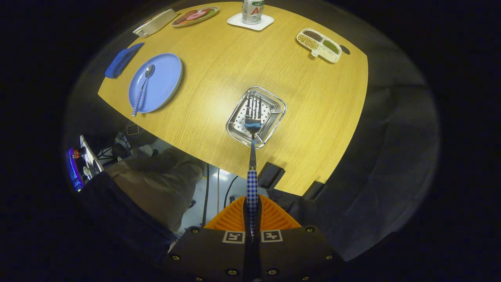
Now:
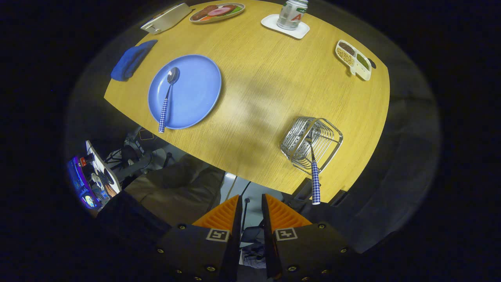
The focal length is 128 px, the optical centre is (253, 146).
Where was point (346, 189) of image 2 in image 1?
[322, 181]
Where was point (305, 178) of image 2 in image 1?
[266, 162]
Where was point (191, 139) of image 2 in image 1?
[157, 123]
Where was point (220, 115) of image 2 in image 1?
[180, 99]
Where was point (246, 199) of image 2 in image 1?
[232, 197]
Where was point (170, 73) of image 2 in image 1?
[147, 69]
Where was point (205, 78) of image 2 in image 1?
[172, 71]
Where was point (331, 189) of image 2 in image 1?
[302, 179]
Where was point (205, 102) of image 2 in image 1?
[169, 90]
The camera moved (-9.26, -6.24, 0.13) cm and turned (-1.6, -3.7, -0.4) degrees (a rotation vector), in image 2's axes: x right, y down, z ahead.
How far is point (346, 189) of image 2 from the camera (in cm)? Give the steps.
Match in image 1: (322, 181)
Lens distortion: too large to triangulate
Depth ≈ 35.8 cm
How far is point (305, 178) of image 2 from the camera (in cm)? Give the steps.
Match in image 1: (266, 162)
Lens distortion: too large to triangulate
Depth ≈ 33.1 cm
